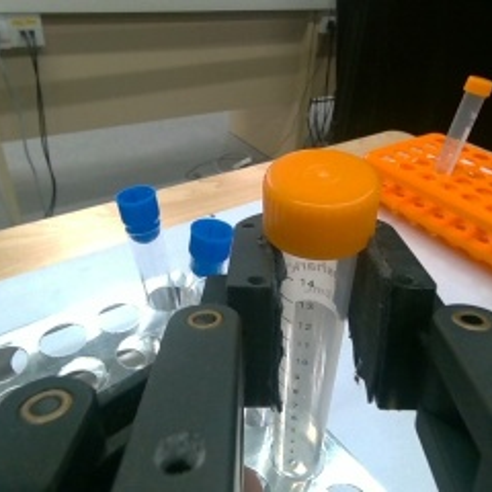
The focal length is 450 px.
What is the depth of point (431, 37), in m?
1.239
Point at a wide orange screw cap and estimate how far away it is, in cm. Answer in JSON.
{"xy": [322, 212], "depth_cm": 8.5}
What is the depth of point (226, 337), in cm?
6.9
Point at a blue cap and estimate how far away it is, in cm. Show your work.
Location: (136, 199)
Endpoints: (134, 188), (146, 242)
Span in the image = sqrt((146 - 134)^2 + (242 - 188)^2) = 55 px
Real span: about 2.2 cm
Distance from the camera = focal length * real span / span in the image = 450 * 2.2 / 55 = 18.0 cm
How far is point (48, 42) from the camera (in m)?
1.267
